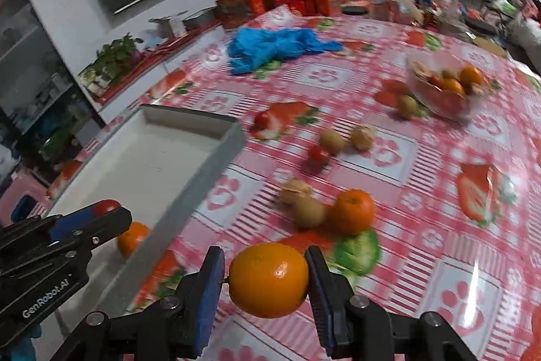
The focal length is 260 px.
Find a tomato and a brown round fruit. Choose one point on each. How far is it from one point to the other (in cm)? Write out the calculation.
Tomato: at (108, 204), depth: about 17.6 cm
Brown round fruit: at (332, 140), depth: about 24.8 cm
Gap across the image: about 20.2 cm
Depth gap = 24.8 - 17.6 = 7.2 cm
Distance = sqrt(gap across the image^2 + depth gap^2) = sqrt(20.2^2 + 7.2^2) = 21.4 cm
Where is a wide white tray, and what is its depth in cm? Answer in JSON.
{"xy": [164, 159], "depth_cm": 32.0}
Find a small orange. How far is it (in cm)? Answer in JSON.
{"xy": [268, 278], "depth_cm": 9.4}
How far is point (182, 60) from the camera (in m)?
1.63
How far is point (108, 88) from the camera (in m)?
1.40
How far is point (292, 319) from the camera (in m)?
0.17
